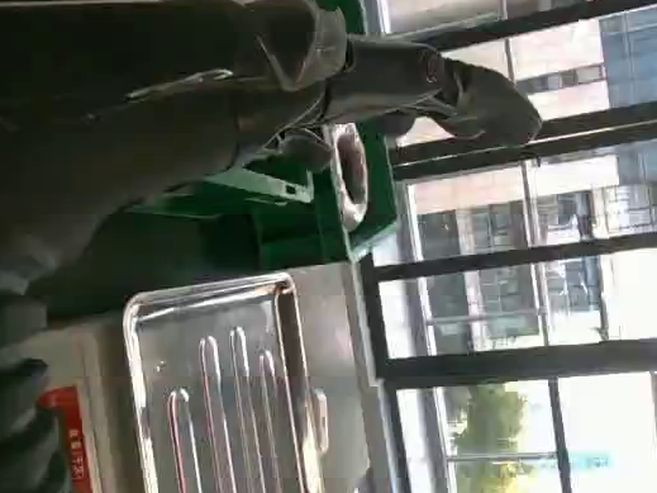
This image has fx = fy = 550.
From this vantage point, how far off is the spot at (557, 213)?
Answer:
The spot at (557, 213) sits about 223.7 centimetres away.
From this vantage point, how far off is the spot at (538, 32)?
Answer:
The spot at (538, 32) sits about 225.4 centimetres away.
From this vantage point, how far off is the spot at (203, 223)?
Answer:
The spot at (203, 223) sits about 54.8 centimetres away.
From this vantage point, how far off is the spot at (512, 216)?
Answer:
The spot at (512, 216) sits about 232.8 centimetres away.
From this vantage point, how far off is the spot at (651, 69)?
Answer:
The spot at (651, 69) sits about 205.0 centimetres away.
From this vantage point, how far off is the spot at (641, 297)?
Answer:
The spot at (641, 297) sits about 208.4 centimetres away.
